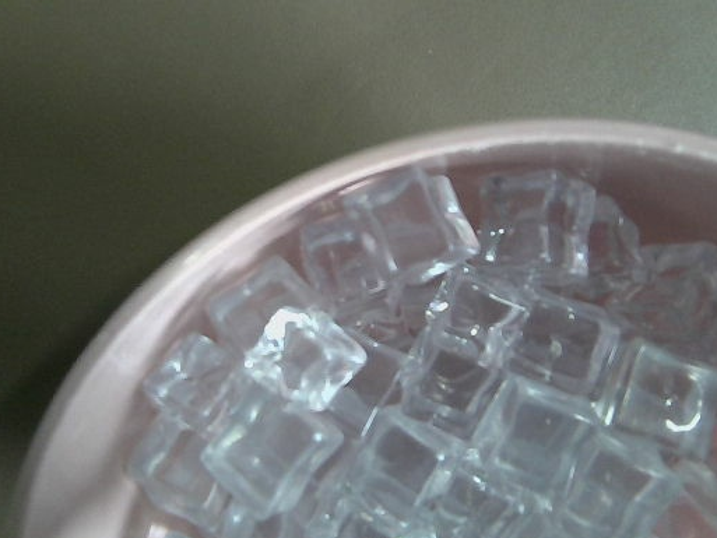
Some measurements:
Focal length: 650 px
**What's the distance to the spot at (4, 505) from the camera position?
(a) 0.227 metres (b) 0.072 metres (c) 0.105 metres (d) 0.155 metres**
a

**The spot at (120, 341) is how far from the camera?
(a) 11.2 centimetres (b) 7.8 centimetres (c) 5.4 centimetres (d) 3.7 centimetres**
a

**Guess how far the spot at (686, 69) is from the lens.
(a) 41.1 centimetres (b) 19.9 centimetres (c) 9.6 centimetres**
b

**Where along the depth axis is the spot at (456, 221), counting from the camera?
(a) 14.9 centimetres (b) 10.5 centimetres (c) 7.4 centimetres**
a

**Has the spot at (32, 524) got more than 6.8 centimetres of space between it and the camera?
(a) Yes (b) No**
a

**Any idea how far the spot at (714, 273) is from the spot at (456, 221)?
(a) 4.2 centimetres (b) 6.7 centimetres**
b

